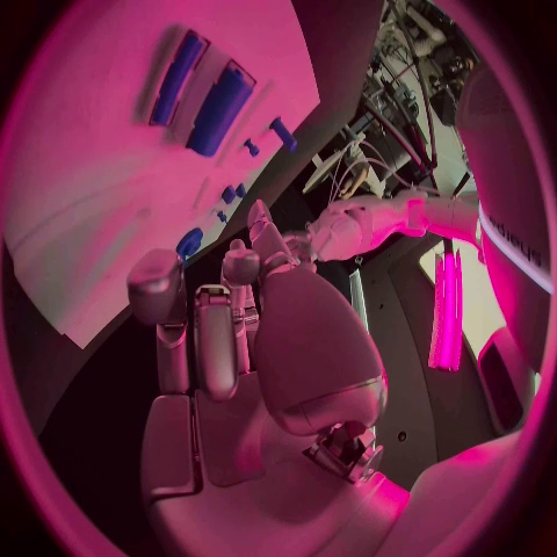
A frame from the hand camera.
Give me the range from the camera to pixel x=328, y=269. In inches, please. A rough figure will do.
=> Somewhere near 94 inches.
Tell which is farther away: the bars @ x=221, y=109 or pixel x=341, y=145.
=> The farther one is pixel x=341, y=145.
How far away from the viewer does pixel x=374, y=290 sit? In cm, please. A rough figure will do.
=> Roughly 241 centimeters.
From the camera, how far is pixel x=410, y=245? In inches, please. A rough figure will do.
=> Close to 85 inches.
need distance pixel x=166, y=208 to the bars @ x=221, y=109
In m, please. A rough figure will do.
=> Around 0.12 meters, point to point.
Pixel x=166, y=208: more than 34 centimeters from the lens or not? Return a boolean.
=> false
